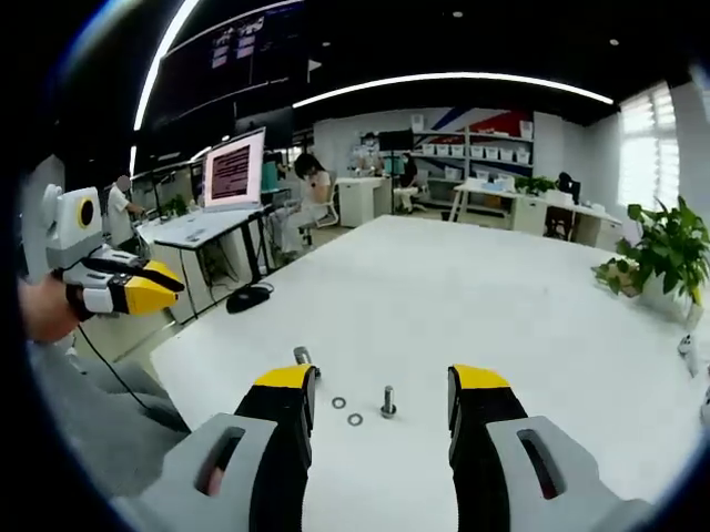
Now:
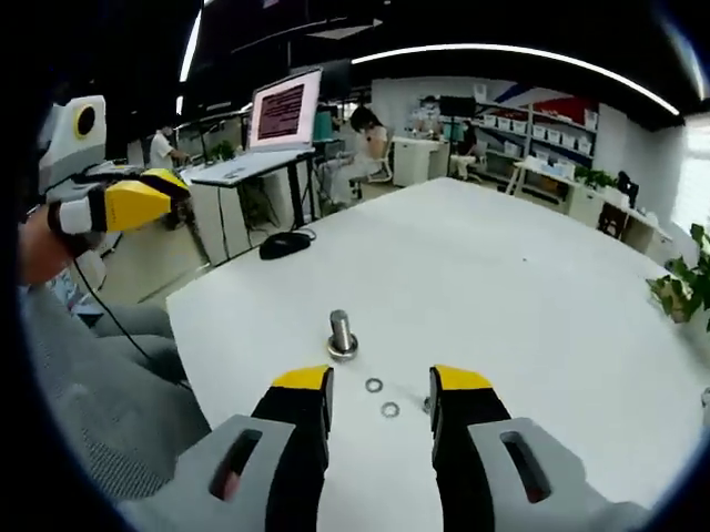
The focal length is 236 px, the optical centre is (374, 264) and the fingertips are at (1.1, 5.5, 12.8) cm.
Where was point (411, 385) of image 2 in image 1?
[370, 399]
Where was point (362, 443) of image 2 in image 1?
[337, 449]
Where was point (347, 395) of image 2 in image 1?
[318, 409]
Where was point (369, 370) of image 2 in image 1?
[333, 392]
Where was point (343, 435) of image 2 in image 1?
[318, 442]
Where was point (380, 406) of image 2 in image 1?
[346, 418]
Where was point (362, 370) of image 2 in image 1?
[327, 392]
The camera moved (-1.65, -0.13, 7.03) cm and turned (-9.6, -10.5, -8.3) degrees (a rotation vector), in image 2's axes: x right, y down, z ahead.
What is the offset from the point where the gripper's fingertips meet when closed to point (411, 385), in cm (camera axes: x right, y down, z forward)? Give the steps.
Match in image 1: (370, 399)
Lens distortion: too large to triangulate
Depth ≈ 23.3 cm
Right of the camera ≈ 4.0 cm
Down from the camera ≈ 13.3 cm
Offset = (right, down, depth) - fingertips = (4.0, 13.3, 23.3) - (1.1, 5.5, 12.8) = (2.9, 7.8, 10.5) cm
Between the fingers? no
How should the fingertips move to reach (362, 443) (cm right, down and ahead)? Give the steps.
Match in image 1: (337, 449)
Lens distortion: too large to triangulate
Depth ≈ 17.6 cm
Right of the camera ≈ -1.2 cm
Down from the camera ≈ 17.2 cm
Offset = (right, down, depth) - fingertips = (-1.2, 17.2, 17.6) - (1.1, 5.5, 12.8) = (-2.3, 11.7, 4.8) cm
Between the fingers? no
